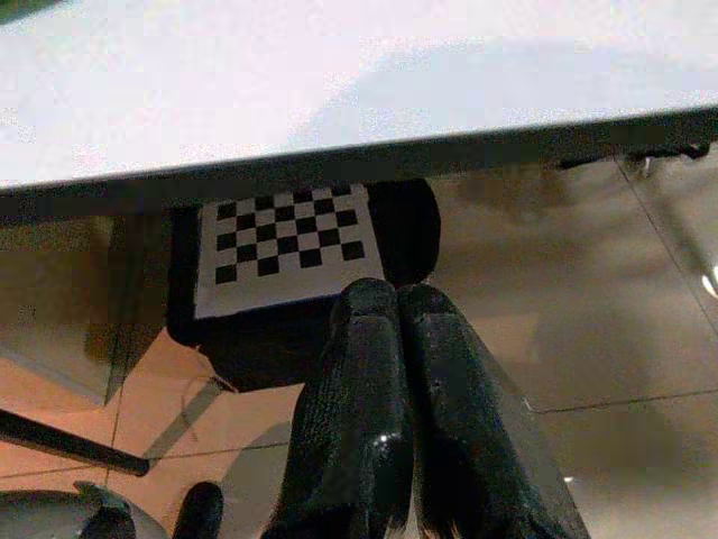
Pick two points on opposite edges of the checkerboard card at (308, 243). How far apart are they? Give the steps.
True size ≈ 26.4 cm
Edges: (199, 262), (373, 233)
Size in the image = √((373 - 199)² + (262 - 233)²) = 176 px
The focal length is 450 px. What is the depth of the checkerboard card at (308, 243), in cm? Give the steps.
Depth = focal length × true size / size in the image = 450 × 26.4 / 176 = 67.5 cm
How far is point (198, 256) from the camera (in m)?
0.678
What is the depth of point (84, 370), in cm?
77.8
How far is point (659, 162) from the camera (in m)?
0.989
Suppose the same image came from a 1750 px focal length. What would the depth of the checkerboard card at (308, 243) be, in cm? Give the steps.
Depth = focal length × true size / size in the image = 1750 × 26.4 / 176 = 262.5 cm
